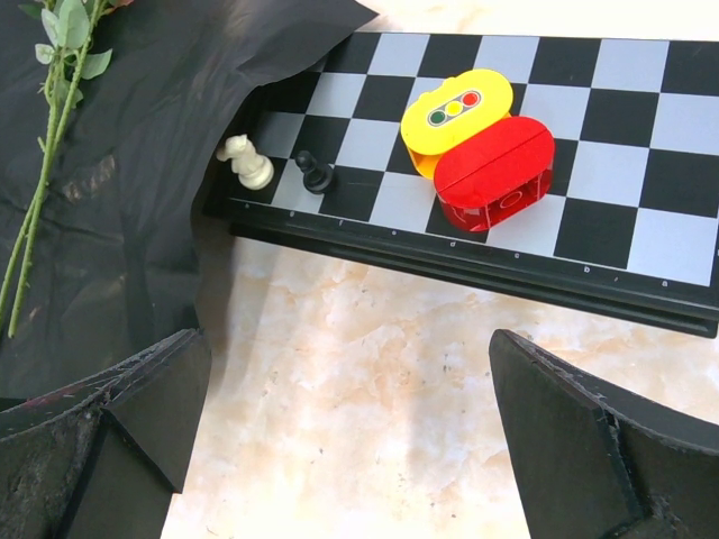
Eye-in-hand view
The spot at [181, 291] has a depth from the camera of 297 millimeters.
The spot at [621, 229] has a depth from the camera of 251 millimeters.
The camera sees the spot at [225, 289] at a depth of 360 millimeters.
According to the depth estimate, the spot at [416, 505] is 275 millimeters from the camera.
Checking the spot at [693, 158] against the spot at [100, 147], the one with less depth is the spot at [693, 158].
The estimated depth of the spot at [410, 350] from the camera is 303 millimeters.
